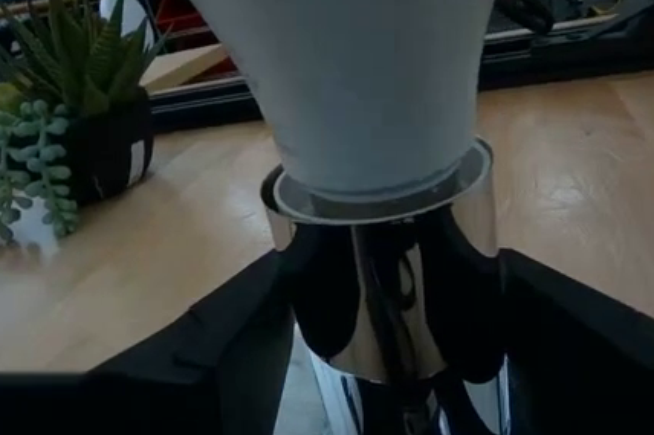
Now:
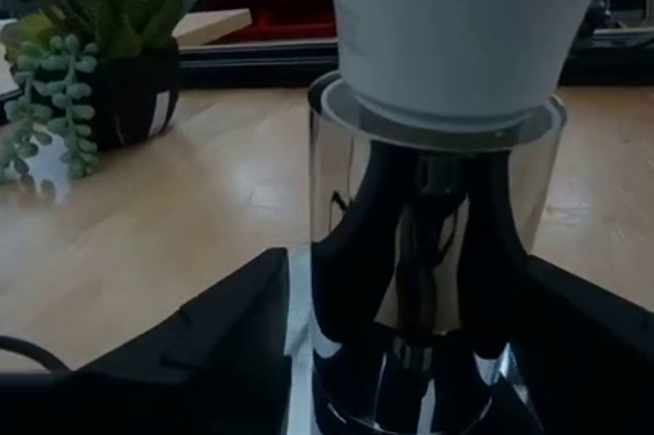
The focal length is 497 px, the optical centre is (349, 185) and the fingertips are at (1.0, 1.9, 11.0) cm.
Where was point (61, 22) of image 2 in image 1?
[28, 88]
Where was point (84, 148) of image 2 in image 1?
[64, 208]
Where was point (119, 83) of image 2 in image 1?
[92, 139]
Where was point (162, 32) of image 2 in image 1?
[130, 84]
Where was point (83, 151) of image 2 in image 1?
[63, 211]
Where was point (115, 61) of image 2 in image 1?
[86, 119]
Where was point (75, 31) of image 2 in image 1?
[42, 95]
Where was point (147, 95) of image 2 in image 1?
[122, 146]
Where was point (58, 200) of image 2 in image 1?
[45, 261]
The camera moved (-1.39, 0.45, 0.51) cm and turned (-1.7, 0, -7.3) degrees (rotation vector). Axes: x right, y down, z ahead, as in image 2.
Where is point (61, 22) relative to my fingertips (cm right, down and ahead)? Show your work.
Same point in image 1: (28, 88)
Lens distortion: small
With the camera's turn undone = (28, 88) rotated by (1.7, 0, 7.3) degrees = (42, 32)
Shift in x = 42 - 61 = -19 px
Pixels from centre = 42 - 349 = -307 px
Depth = (focal length × move right - pixels from centre × move ahead) / shift = (497 × (-1.39) - (-307) × 0.51) / (-19) = (-690.83 - (-156.57)) / (-19) = -534.26 / (-19) = 28.1 cm
Right of the camera = (x - centre x) × depth / focal length = (61 - 349) × 28.1 / 497 = -16.3 cm
Down from the camera = (y - centre y) × depth / focal length = (22 - 185) × 28.1 / 497 = -9.2 cm
Offset = (right, down, depth) - fingertips = (-16.3, -9.2, 28.1) - (1.0, 1.9, 11.0) = (-17.3, -11.1, 17.1) cm
Would closing now pinch that exact spot? no
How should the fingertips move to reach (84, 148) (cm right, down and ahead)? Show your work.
Same point in image 1: (64, 208)
Lens distortion: small
With the camera's turn undone = (64, 208) rotated by (1.7, 0, 7.3) degrees = (64, 157)
Shift in x = 64 - 84 = -20 px
Pixels from centre = 64 - 349 = -285 px
Depth = (focal length × move right - pixels from centre × move ahead) / shift = (497 × (-1.39) - (-285) × 0.51) / (-20) = (-690.83 - (-145.35)) / (-20) = -545.48 / (-20) = 27.3 cm
Right of the camera = (x - centre x) × depth / focal length = (84 - 349) × 27.3 / 497 = -14.6 cm
Down from the camera = (y - centre y) × depth / focal length = (148 - 185) × 27.3 / 497 = -2.0 cm
Offset = (right, down, depth) - fingertips = (-14.6, -2.0, 27.3) - (1.0, 1.9, 11.0) = (-15.6, -3.9, 16.3) cm
Would closing now pinch that exact spot? no
